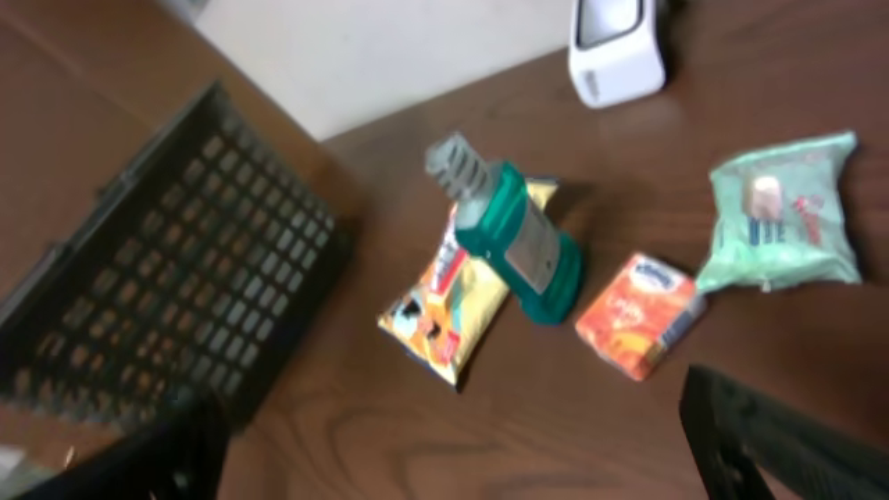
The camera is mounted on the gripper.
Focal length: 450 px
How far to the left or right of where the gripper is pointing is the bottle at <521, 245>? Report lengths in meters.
Should be 0.056 m to the right.
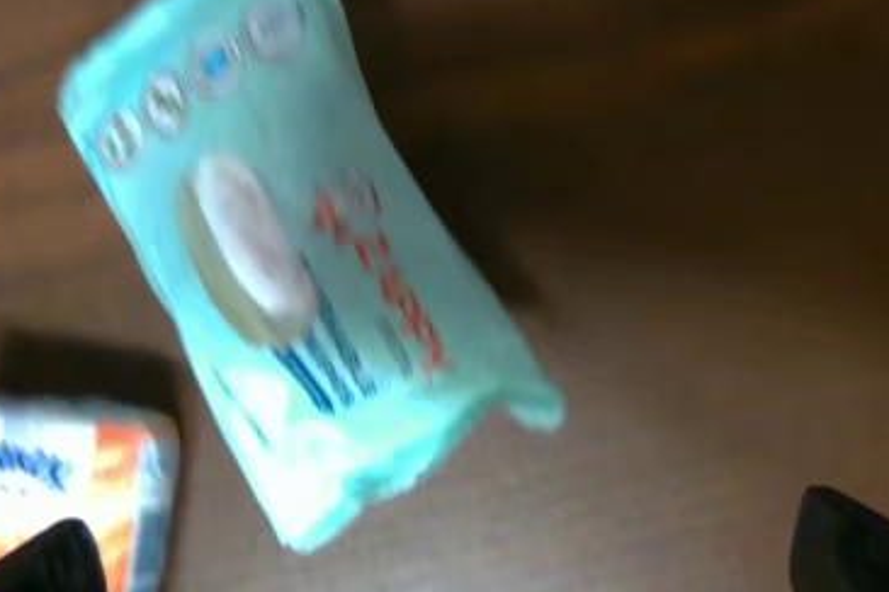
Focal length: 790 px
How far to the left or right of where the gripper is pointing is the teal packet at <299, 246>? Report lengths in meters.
Should be 0.025 m to the left.
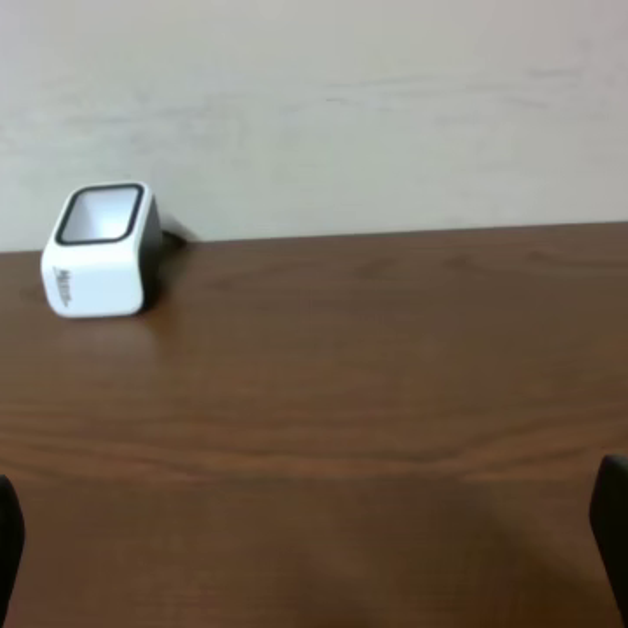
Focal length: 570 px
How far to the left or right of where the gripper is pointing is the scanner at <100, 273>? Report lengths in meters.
Should be 0.164 m to the left.
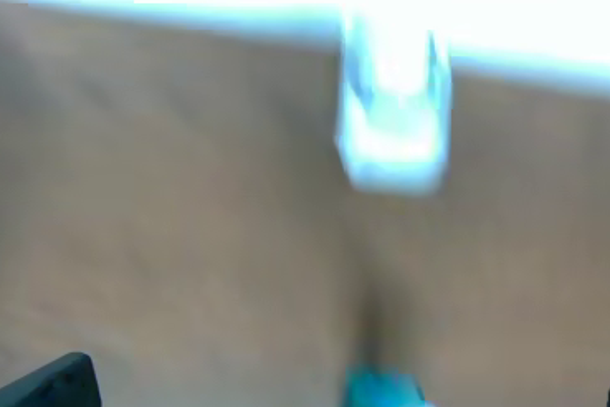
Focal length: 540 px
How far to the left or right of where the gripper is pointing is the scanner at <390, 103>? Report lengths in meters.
Should be 0.037 m to the right.
